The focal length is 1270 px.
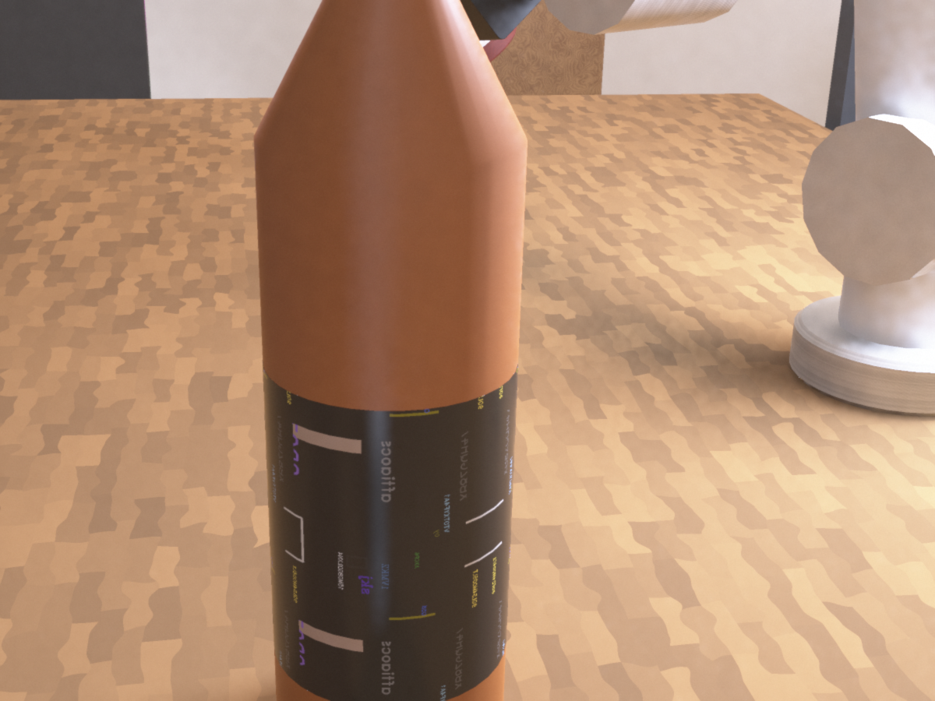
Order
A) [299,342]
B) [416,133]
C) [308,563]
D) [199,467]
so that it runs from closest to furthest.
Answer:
[416,133], [299,342], [308,563], [199,467]

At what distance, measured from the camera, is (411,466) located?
0.41m

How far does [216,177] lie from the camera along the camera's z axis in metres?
1.25

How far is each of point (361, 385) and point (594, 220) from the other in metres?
0.78

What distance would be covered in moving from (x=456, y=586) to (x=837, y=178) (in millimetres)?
443

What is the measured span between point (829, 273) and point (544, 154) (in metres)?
0.44

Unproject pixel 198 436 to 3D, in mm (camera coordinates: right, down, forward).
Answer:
(-154, 49, 725)

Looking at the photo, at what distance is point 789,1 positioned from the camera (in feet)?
11.15

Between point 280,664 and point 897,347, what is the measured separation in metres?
0.48

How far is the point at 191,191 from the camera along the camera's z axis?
3.959 feet

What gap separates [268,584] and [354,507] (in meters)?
0.19

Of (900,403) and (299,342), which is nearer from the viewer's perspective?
(299,342)

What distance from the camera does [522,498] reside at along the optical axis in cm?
66.8

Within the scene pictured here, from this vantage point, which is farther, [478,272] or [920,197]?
[920,197]

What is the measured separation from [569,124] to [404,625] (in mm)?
1163

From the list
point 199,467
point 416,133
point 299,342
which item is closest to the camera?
point 416,133

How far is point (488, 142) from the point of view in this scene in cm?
38.3

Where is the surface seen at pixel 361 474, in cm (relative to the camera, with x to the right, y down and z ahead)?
(-3.4, 4.0, 40.8)

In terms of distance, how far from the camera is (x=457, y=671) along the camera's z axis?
44.6 centimetres

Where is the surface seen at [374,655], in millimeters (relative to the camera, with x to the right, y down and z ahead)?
(-32, 104, 434)

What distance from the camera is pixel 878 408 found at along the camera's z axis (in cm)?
77.5

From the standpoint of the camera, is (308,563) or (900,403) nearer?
(308,563)

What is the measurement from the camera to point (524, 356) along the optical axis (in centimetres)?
84.8
